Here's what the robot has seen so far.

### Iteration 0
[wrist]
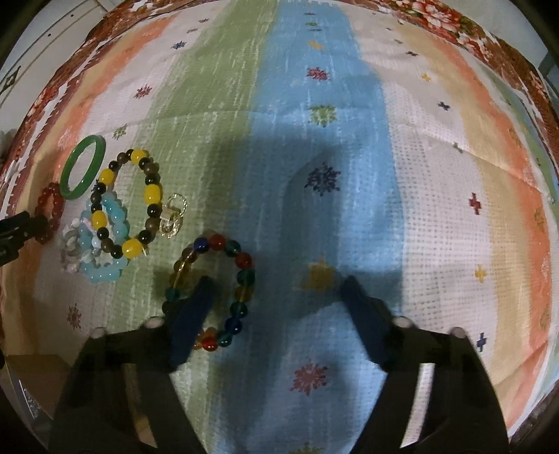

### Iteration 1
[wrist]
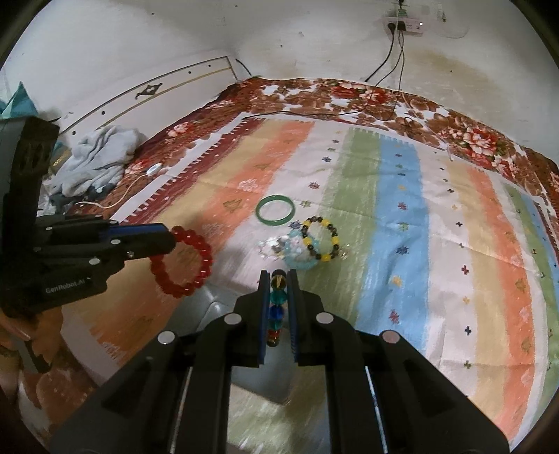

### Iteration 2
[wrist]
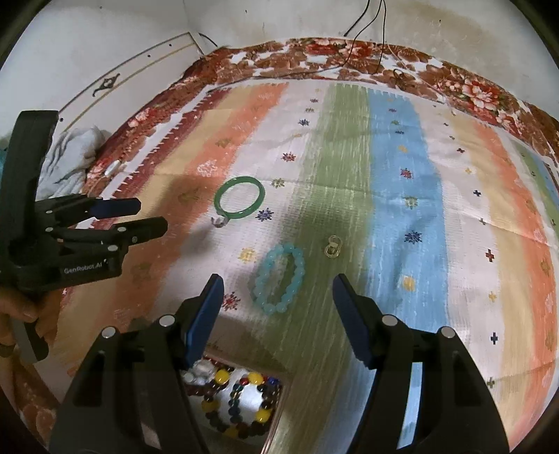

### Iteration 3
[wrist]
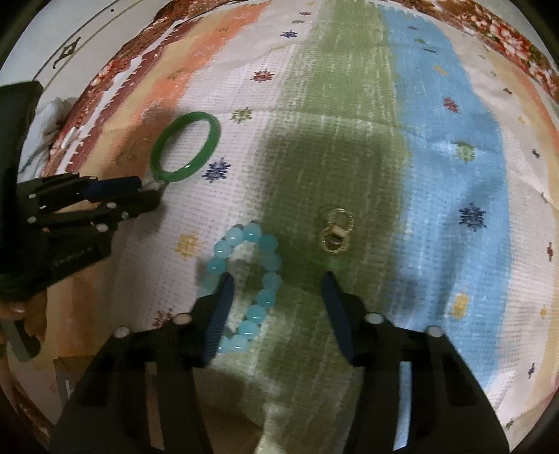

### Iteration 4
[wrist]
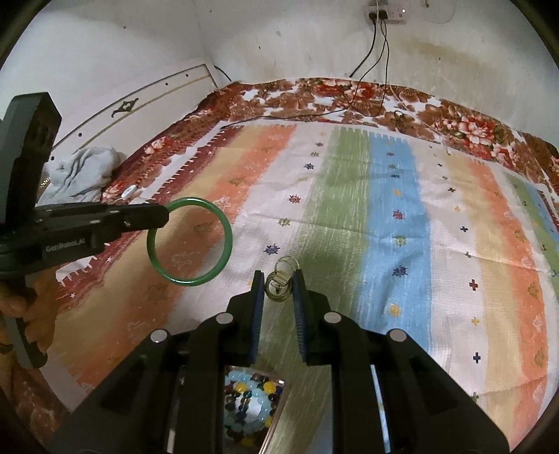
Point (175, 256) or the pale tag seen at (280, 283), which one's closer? the pale tag seen at (280, 283)
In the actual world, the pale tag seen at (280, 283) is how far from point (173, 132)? 83.7 cm
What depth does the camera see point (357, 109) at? 67.9 cm
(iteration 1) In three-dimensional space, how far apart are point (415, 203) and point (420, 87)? 77.9 cm
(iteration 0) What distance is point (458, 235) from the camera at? 11.9 cm
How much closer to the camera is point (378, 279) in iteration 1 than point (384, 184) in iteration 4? 10.5 cm
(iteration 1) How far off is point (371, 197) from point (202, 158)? 45.4 cm
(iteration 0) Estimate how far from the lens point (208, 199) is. 13.0 cm
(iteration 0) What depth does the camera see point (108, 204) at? 12.3 cm
